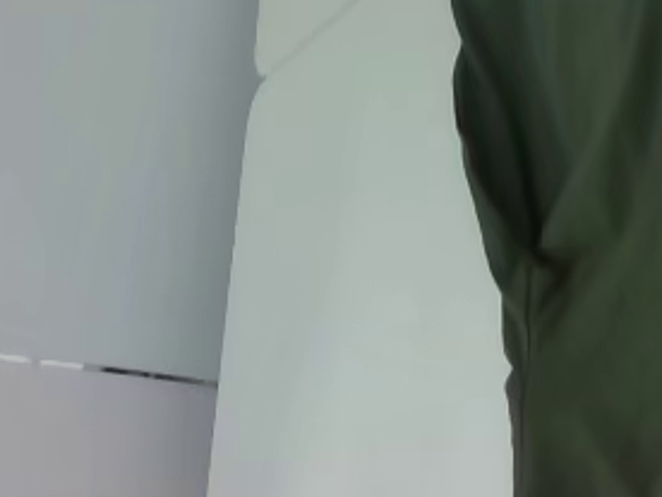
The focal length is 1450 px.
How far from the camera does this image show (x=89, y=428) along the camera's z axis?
3.352 ft

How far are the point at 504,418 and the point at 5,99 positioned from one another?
1.828ft

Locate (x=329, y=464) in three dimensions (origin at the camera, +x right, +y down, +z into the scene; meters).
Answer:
(-0.001, 0.111, 0.762)

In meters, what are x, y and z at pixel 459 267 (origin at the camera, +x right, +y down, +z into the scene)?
(0.056, 0.008, 0.641)

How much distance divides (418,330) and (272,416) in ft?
0.710

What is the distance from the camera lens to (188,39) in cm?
107.5

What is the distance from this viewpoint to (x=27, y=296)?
101.4 centimetres

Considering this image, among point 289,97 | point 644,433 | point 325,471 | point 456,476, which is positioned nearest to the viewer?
point 644,433

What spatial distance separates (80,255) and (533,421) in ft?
1.859

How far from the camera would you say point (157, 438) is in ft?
3.411

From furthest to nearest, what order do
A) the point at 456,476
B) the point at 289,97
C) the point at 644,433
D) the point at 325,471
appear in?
the point at 289,97
the point at 325,471
the point at 456,476
the point at 644,433

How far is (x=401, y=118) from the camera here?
2.412 ft

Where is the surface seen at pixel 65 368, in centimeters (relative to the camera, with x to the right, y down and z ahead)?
(-18.4, 8.3, 102.1)

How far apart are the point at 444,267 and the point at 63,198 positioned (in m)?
0.446

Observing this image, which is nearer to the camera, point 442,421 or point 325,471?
point 442,421

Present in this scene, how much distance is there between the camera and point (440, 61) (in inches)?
27.47

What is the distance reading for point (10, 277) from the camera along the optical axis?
1.010 m

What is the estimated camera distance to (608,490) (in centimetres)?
47.6

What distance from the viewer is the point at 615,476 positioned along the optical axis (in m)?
0.473

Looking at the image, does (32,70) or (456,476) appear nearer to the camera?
(456,476)

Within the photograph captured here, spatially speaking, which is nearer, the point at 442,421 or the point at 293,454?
the point at 442,421

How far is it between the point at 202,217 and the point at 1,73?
178 mm

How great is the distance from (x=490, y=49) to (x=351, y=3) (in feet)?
0.816
